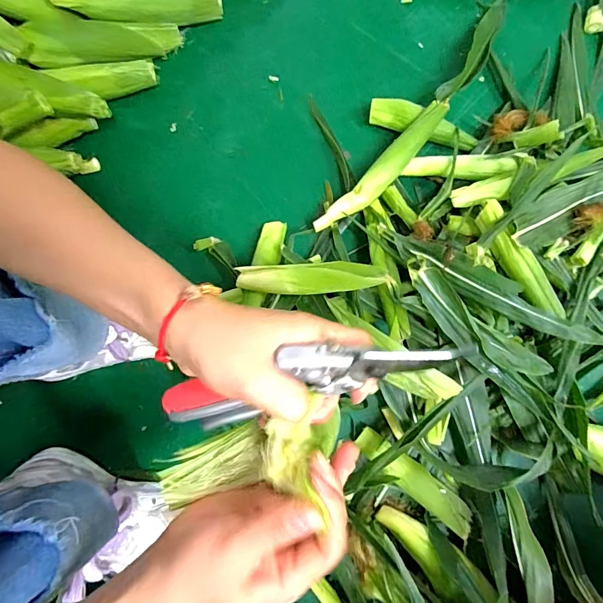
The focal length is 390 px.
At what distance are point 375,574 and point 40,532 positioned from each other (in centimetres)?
32.2

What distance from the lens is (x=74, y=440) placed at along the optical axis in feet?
1.84

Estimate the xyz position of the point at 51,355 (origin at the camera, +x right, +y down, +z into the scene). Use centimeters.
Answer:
(-20.7, 4.4, 34.8)

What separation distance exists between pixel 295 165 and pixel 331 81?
14.6 centimetres

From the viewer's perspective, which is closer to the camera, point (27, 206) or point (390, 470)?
point (27, 206)

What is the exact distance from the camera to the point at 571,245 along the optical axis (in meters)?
0.44

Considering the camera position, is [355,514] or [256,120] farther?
[256,120]

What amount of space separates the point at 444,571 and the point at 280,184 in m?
0.52

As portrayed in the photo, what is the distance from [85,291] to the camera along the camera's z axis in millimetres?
265

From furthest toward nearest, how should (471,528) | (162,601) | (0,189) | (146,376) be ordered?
(146,376) > (471,528) > (0,189) > (162,601)

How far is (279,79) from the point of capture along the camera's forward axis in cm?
58.7

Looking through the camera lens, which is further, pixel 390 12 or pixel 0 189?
pixel 390 12

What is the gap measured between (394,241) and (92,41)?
517 mm

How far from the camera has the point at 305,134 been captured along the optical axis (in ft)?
1.87

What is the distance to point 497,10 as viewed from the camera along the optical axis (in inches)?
22.11

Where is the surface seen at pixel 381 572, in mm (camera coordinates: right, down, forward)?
(88, 290, 439)

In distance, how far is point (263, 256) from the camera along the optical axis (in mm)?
517

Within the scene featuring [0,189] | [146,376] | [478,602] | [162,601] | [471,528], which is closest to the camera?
[162,601]

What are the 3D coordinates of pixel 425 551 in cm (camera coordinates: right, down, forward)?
(13.9, 27.5, 44.6)

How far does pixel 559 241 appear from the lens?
440 millimetres

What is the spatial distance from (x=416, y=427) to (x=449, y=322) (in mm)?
124

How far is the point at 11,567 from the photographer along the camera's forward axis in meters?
0.29

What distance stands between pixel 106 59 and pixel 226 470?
600 millimetres
